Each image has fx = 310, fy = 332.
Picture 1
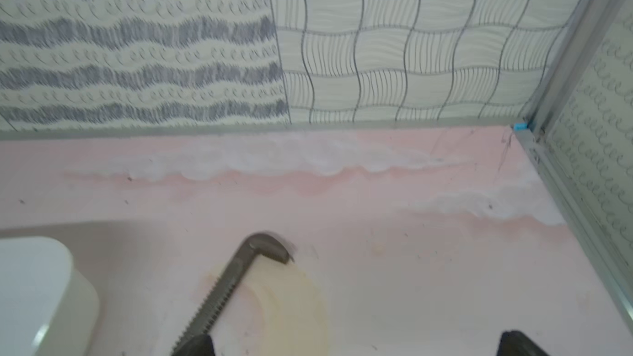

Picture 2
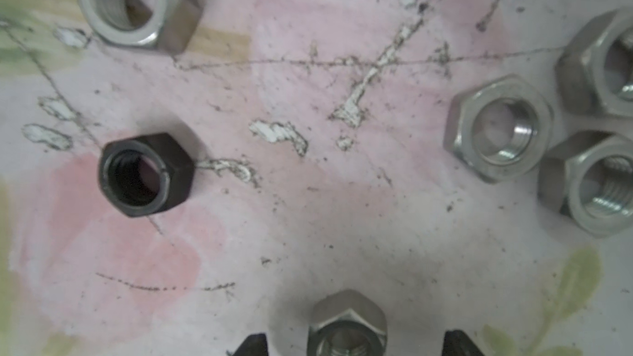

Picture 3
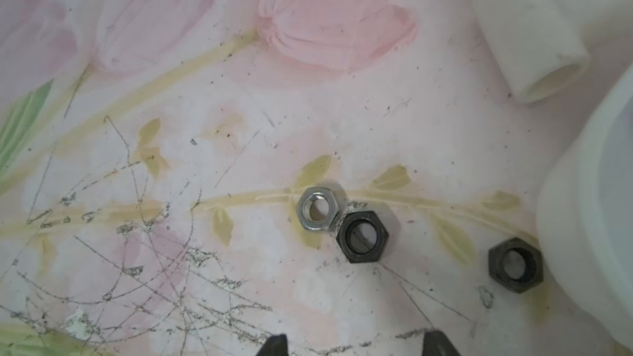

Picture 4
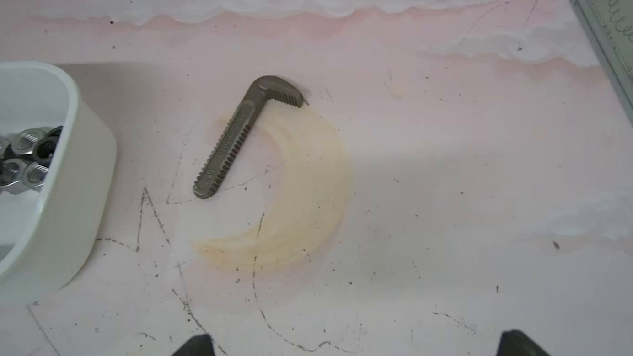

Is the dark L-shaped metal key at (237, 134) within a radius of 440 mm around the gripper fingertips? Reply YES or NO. YES
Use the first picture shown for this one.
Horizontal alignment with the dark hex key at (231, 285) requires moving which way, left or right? left
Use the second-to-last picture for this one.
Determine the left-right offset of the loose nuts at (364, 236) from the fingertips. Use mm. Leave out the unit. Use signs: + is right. +5
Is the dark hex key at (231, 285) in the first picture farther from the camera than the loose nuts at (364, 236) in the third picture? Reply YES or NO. YES
